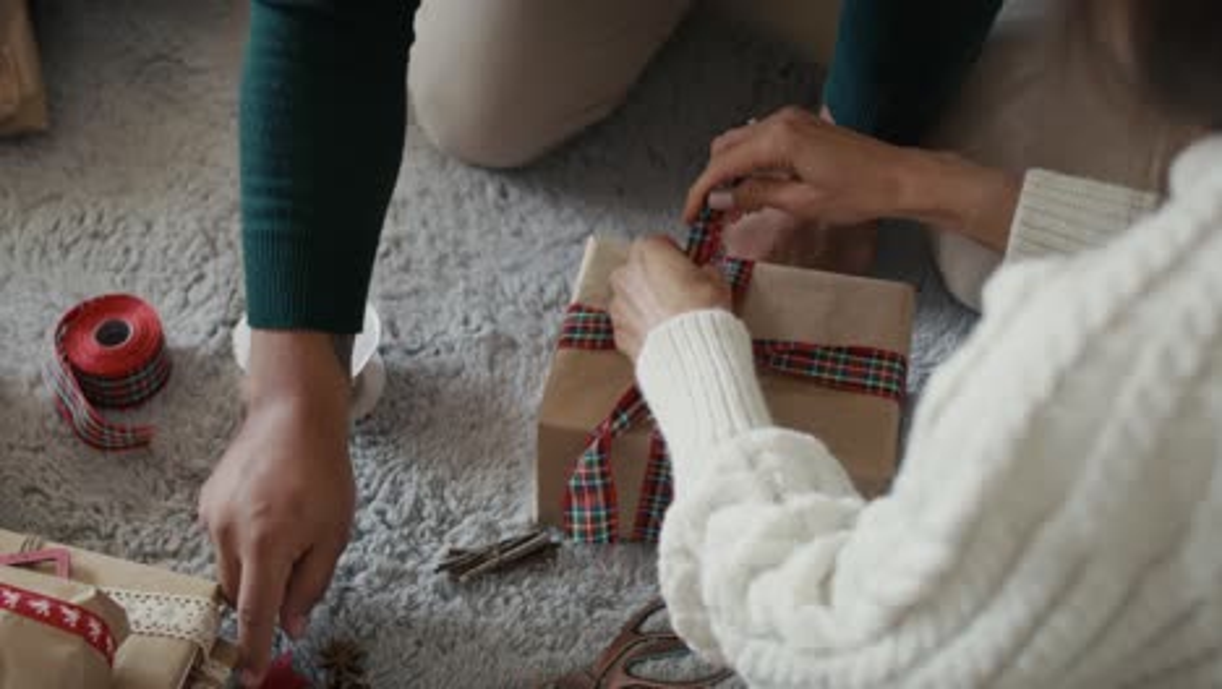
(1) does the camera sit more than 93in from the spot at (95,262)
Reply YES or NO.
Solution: NO
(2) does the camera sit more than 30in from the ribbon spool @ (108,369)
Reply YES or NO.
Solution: YES
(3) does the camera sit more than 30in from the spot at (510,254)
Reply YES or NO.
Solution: YES
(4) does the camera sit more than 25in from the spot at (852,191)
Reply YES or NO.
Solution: YES
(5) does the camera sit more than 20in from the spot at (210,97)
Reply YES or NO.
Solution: YES
